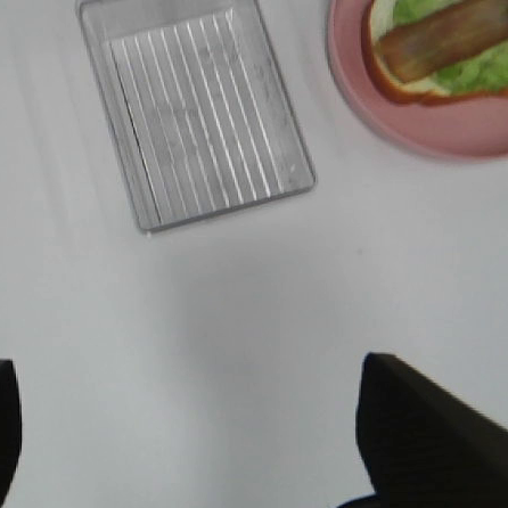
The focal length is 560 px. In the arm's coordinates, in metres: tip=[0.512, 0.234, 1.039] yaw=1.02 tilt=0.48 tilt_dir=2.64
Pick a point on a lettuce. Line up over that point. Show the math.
Lettuce: at (504, 65)
Going straight down, the gripper lands at: (187, 338)
Gap right in the image ≈ 0.235 m
Gap up in the image ≈ 0.209 m
Image right, in the arm's axes = (cos(yaw), sin(yaw)) = (cos(1.02), sin(1.02)) = (0.523, 0.852)
Image up, in the arm's axes = (-sin(yaw), cos(yaw)) = (-0.852, 0.523)
Move = gap right × image right + gap up × image up = 0.235 × (0.523, 0.852) + 0.209 × (-0.852, 0.523) = (-0.055, 0.310) m
New position = tip + move = (0.512, 0.234) + (-0.055, 0.310) = (0.457, 0.544) m
Length of the move = √((-0.055)² + 0.310²) = 0.315 m
Lined up before the move (within 0.02 m)? 0.315 ≥ 0.02, so no
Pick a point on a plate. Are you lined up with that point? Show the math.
Plate: at (481, 128)
Going straight down, the gripper lands at: (187, 338)
Gap right in the image ≈ 0.226 m
Gap up in the image ≈ 0.167 m
Image right, in the arm's axes = (cos(yaw), sin(yaw)) = (cos(1.02), sin(1.02)) = (0.523, 0.852)
Image up, in the arm's axes = (-sin(yaw), cos(yaw)) = (-0.852, 0.523)
Move = gap right × image right + gap up × image up = 0.226 × (0.523, 0.852) + 0.167 × (-0.852, 0.523) = (-0.024, 0.280) m
New position = tip + move = (0.512, 0.234) + (-0.024, 0.280) = (0.488, 0.514) m
Length of the move = √((-0.024)² + 0.280²) = 0.281 m
Lined up (within 0.02 m)? 0.281 ≥ 0.02, so no
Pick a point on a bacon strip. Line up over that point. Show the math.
Bacon strip: at (468, 27)
Going straight down, the gripper lands at: (187, 338)
Gap right in the image ≈ 0.208 m
Gap up in the image ≈ 0.237 m
Image right, in the arm's axes = (cos(yaw), sin(yaw)) = (cos(1.02), sin(1.02)) = (0.523, 0.852)
Image up, in the arm's axes = (-sin(yaw), cos(yaw)) = (-0.852, 0.523)
Move = gap right × image right + gap up × image up = 0.208 × (0.523, 0.852) + 0.237 × (-0.852, 0.523) = (-0.093, 0.301) m
New position = tip + move = (0.512, 0.234) + (-0.093, 0.301) = (0.419, 0.535) m
Length of the move = √((-0.093)² + 0.301²) = 0.315 m
Lined up before the move (within 0.02 m)? 0.315 ≥ 0.02, so no
